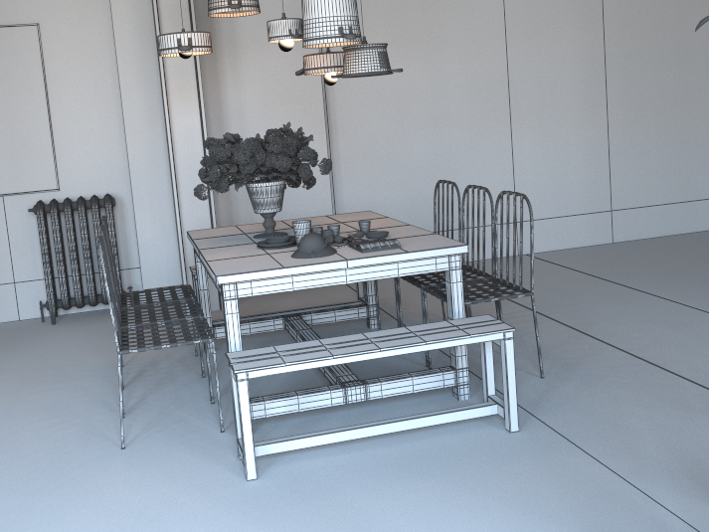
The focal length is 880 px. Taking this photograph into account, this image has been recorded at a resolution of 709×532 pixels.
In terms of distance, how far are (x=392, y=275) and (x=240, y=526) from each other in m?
1.46

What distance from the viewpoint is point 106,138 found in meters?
7.17

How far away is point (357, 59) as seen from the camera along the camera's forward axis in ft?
15.7

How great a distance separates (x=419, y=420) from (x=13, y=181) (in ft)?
14.7

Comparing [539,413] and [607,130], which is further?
[607,130]

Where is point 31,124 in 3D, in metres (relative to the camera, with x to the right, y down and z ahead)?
(-2.58, -1.13, 7.00)

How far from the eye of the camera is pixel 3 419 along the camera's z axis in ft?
15.6

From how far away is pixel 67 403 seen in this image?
4.95m

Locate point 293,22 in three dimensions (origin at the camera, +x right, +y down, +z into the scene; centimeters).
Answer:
(-34, -135, 482)

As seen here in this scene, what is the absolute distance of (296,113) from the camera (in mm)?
7366

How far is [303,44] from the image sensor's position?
4.46 metres

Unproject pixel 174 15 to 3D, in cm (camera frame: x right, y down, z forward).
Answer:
(-136, -189, 656)

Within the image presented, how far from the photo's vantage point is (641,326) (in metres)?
5.54

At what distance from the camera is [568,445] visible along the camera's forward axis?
12.5 ft

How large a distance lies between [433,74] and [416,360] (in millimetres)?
3450

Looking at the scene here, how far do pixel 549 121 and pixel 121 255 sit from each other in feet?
13.2

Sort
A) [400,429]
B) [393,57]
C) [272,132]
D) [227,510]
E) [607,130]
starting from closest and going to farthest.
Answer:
[227,510] → [400,429] → [272,132] → [393,57] → [607,130]

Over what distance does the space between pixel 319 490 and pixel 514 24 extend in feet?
18.3

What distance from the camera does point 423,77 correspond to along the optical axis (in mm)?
7777

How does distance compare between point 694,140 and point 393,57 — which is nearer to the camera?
point 393,57

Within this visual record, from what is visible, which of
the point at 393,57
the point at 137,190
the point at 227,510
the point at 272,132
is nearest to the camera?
the point at 227,510

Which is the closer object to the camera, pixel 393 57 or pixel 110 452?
pixel 110 452

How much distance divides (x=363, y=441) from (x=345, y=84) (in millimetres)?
4278
